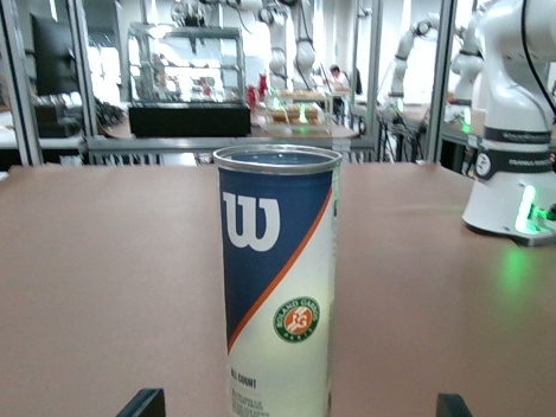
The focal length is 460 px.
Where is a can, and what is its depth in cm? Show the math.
Location: (278, 321)
Opposite edges: (225, 305), (332, 305)
Size in the image = 332 - 225 = 107 px
True size ≈ 6.6 cm
Distance from the camera = focal length × true size / size in the image = 460 × 6.6 / 107 = 28.4 cm
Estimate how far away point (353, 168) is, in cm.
135.8
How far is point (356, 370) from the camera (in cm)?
43.1
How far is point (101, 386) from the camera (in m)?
0.39
